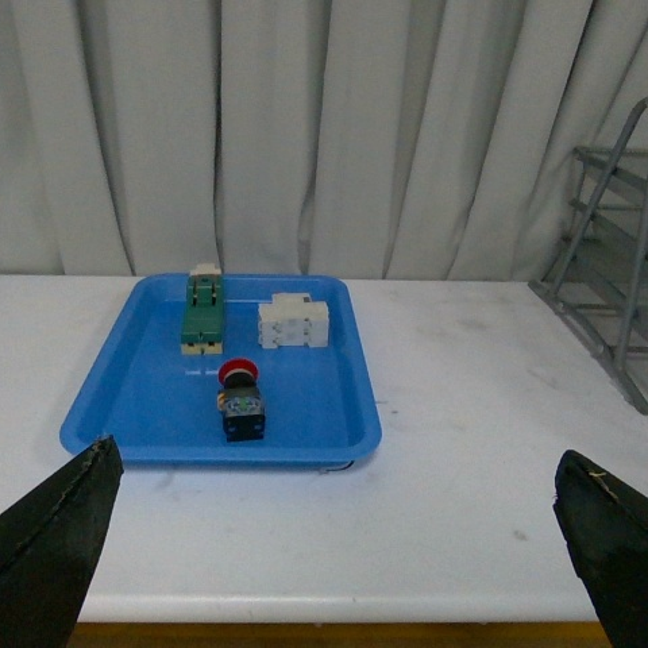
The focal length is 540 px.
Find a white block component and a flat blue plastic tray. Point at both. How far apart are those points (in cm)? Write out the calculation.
White block component: pixel (294, 323), depth ≈ 59.9 cm
Flat blue plastic tray: pixel (147, 392), depth ≈ 53.3 cm
Offset across the image ≈ 16.3 cm
Depth offset = 59.9 - 53.3 = 6.6 cm
Total distance = √(offset across the image² + depth offset²) = √(16.3² + 6.6²) = 17.6 cm
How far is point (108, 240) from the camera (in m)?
0.70
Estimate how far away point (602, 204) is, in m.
0.61
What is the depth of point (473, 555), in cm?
38.0
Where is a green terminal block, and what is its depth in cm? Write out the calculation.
Pixel: (203, 323)
Edges: (185, 309), (223, 309)
Size in the image = 223 - 185 = 38 px
True size ≈ 4.2 cm
Depth = focal length · true size / size in the image = 540 · 4.2 / 38 = 59.7 cm
